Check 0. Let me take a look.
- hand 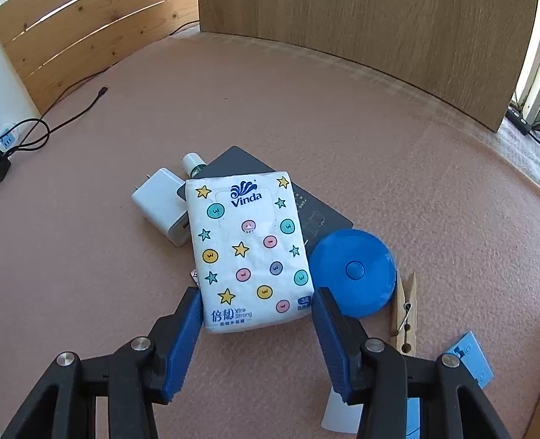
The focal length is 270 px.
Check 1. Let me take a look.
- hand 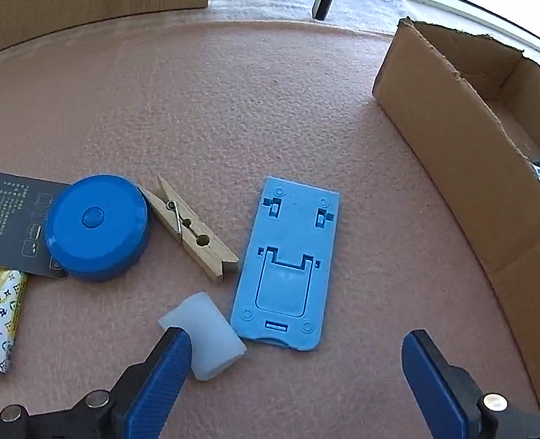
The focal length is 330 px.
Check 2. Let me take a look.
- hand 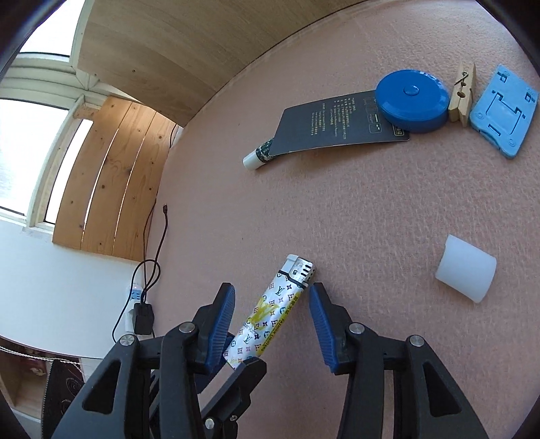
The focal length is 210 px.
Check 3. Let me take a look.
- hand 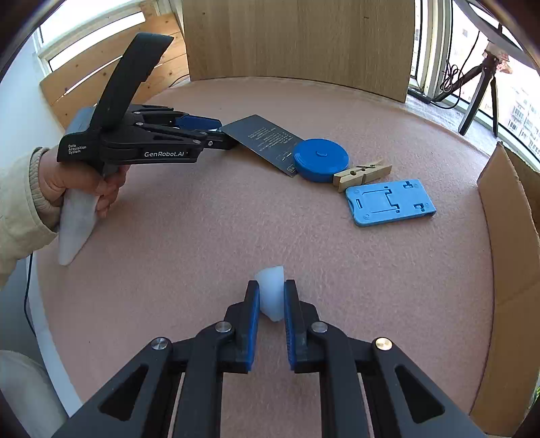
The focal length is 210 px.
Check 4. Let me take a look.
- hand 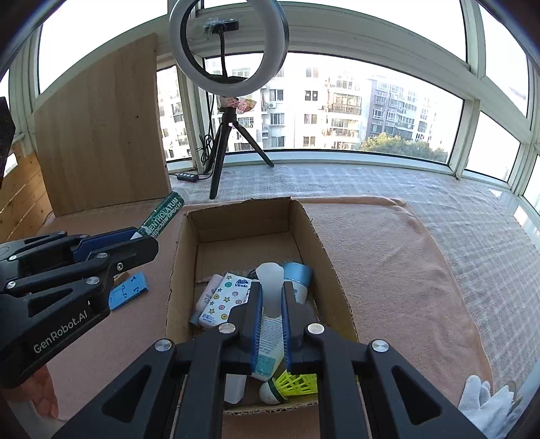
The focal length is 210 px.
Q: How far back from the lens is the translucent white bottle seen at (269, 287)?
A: 114 millimetres
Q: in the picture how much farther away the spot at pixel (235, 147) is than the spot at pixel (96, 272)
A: 470 millimetres
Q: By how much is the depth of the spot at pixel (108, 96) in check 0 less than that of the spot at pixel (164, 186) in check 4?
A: 116 millimetres
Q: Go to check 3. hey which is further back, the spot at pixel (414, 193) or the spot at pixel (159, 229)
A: the spot at pixel (159, 229)
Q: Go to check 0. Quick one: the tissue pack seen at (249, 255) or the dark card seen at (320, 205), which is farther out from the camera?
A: the dark card
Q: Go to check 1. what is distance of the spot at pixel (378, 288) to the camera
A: 145 millimetres
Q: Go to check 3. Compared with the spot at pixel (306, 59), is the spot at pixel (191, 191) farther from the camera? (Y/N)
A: N
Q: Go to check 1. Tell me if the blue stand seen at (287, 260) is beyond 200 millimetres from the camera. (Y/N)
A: N
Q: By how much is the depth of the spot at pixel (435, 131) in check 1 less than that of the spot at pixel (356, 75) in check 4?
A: 241 millimetres
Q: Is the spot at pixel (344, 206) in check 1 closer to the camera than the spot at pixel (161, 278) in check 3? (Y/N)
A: N
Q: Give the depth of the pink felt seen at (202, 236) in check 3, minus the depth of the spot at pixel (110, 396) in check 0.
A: 110 millimetres
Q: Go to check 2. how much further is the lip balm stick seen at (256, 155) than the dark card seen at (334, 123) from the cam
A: 47 millimetres
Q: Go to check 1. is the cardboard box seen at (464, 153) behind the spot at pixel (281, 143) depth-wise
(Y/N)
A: N
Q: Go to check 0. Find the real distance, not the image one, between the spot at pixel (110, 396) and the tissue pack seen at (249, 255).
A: 80 millimetres
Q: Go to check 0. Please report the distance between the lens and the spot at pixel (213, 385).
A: 119 millimetres
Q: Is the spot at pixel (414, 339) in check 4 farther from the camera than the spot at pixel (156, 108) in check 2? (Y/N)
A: N
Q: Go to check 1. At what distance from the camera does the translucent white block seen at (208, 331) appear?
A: 117 millimetres
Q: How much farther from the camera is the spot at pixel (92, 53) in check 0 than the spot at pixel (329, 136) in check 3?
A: 162 millimetres
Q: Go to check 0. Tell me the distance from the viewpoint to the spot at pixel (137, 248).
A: 170 millimetres
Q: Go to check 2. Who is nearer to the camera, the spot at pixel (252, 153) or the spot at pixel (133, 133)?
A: the spot at pixel (252, 153)
